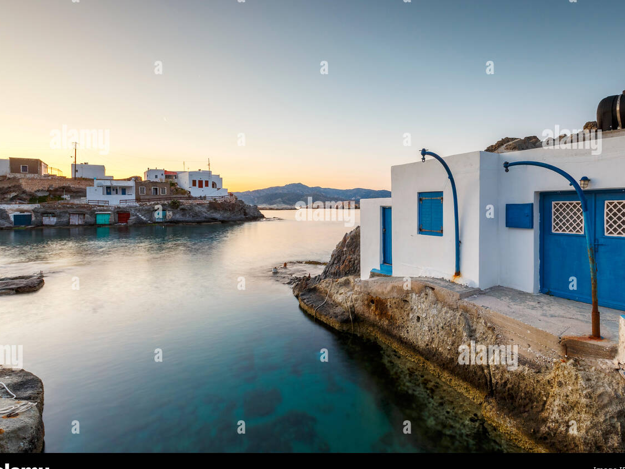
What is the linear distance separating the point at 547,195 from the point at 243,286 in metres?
17.9

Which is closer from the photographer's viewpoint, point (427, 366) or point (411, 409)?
point (411, 409)

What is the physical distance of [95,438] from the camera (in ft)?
23.3

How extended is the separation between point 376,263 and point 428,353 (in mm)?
4913

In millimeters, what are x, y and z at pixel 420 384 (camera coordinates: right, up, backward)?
(2663, -3684, -8345)

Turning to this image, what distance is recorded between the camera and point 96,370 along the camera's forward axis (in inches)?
408

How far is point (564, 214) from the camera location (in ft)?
25.9

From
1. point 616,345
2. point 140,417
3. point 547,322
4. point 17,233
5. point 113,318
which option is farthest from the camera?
point 17,233

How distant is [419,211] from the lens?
35.0ft

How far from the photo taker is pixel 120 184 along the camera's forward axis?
71494 millimetres

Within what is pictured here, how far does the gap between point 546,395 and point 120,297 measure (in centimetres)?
1989

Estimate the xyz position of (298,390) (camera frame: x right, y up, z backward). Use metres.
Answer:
(-0.36, -4.01, -8.82)

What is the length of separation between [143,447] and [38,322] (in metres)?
11.6

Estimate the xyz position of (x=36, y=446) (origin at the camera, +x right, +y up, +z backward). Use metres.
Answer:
(-5.05, -3.89, -6.46)

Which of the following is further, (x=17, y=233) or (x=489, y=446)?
(x=17, y=233)

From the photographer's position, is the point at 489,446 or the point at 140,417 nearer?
the point at 489,446

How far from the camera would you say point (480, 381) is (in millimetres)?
7251

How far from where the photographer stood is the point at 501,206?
8.96m

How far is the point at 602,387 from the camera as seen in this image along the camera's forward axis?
5.04m

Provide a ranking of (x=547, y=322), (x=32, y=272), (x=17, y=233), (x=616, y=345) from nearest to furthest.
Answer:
(x=616, y=345), (x=547, y=322), (x=32, y=272), (x=17, y=233)

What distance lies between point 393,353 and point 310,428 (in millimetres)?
4009

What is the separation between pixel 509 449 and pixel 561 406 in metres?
1.20
